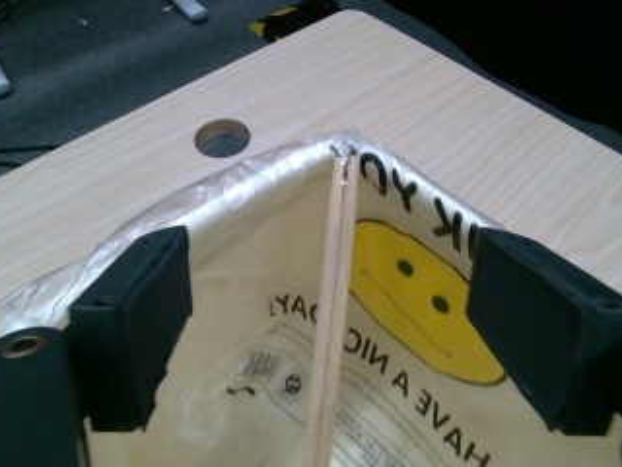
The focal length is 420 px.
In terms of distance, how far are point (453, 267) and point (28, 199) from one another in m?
0.32

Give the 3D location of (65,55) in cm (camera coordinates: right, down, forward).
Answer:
(-86.5, -62.6, 143.0)

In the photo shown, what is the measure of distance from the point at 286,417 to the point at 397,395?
0.206ft

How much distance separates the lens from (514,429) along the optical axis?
17.8 centimetres

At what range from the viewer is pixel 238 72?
0.42 m

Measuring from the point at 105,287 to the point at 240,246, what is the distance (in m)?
0.10

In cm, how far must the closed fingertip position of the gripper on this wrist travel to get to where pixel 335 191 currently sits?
5.6

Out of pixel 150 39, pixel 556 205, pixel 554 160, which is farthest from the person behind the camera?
pixel 150 39

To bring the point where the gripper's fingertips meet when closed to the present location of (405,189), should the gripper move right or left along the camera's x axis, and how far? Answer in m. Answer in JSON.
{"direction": "right", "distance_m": 0.028}

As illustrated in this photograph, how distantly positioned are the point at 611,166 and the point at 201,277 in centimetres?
36.8

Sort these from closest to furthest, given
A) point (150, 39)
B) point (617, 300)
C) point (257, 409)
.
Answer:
1. point (617, 300)
2. point (257, 409)
3. point (150, 39)

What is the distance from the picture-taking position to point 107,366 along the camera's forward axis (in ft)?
0.22

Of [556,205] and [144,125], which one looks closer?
[556,205]

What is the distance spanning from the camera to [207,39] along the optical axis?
1.51m

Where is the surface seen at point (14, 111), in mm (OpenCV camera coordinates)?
(-924, -379, 1259)

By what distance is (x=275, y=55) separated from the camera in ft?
1.44

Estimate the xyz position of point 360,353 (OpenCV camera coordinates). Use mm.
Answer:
(26, 64, 226)

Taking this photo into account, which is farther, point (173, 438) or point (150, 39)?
point (150, 39)

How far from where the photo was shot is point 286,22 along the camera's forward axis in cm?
159.8

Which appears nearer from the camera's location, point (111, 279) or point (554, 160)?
point (111, 279)

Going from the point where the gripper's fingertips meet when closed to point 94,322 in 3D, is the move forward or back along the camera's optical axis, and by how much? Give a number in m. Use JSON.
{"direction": "back", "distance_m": 0.048}

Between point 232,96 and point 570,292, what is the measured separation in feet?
1.23

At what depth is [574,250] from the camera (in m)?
0.32

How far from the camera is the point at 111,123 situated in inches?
14.61

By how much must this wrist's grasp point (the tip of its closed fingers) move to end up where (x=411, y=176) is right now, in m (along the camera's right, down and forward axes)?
(0.030, -0.027, 0.037)

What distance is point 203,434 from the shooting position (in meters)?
0.22

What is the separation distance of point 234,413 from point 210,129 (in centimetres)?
24.7
